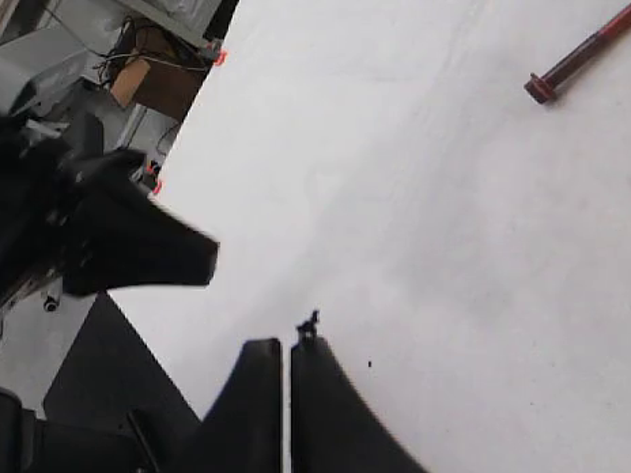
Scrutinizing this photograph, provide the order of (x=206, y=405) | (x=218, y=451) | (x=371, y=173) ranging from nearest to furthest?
(x=218, y=451)
(x=371, y=173)
(x=206, y=405)

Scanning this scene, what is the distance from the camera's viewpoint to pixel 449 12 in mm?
494

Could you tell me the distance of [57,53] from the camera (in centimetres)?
28.9

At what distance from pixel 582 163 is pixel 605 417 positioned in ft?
0.433

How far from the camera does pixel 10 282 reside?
31.1 centimetres

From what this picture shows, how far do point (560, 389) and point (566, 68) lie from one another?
181mm

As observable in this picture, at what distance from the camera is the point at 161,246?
319mm

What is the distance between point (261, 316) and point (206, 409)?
9.1 centimetres

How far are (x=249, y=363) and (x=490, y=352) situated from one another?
288mm

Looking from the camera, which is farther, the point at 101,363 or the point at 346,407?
the point at 101,363

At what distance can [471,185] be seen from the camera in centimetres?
42.3

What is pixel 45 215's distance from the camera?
0.310m

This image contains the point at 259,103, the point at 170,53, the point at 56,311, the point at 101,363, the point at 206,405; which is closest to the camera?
the point at 206,405

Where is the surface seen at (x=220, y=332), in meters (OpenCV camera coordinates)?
(-0.081, 0.082, 0.578)

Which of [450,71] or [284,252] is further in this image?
[284,252]

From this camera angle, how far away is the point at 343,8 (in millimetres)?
609

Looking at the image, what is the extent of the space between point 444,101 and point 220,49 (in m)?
0.397

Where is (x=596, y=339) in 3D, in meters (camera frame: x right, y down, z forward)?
(0.133, 0.048, 0.333)

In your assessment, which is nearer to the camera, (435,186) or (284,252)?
(435,186)

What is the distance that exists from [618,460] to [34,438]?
1.377 ft

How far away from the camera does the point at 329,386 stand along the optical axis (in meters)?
0.100

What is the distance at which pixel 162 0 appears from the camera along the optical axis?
262.8 cm

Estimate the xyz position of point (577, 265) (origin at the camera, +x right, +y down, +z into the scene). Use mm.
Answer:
(132, 14, 353)
